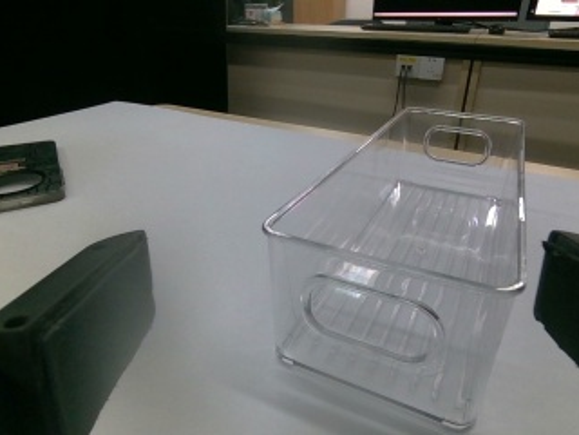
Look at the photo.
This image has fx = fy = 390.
farther from camera (the long counter at (469, 40) vs pixel (406, 58)): pixel (406, 58)
camera range to pixel (250, 225) (centimeters): 31
camera depth of pixel (158, 162) (centimeters): 44
straight-line distance the long counter at (469, 40) to pixel (409, 229) (centimeters): 93
farther of pixel (531, 272) and pixel (511, 327): pixel (531, 272)
distance from camera to pixel (576, 64) (centimeters): 92
pixel (409, 229) range from camera (centimeters): 30
spatial distance pixel (158, 162) to pixel (406, 58) (centimeters): 125
